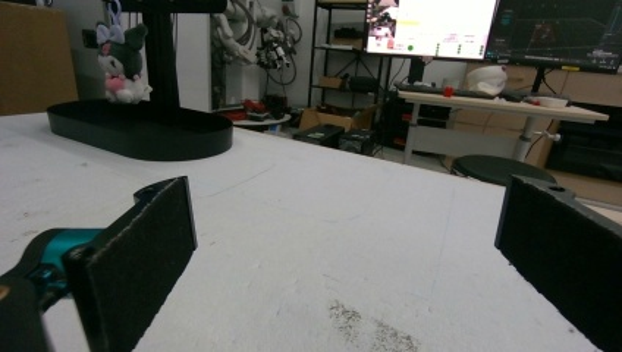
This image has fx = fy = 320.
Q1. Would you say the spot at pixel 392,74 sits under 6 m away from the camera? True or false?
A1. true

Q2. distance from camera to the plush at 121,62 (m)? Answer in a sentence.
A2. It's roughly 0.491 m from the lens.

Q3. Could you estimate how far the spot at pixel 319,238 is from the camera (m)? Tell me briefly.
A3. Roughly 0.246 m.

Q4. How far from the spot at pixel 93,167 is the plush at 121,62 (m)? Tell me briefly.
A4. 0.233 m

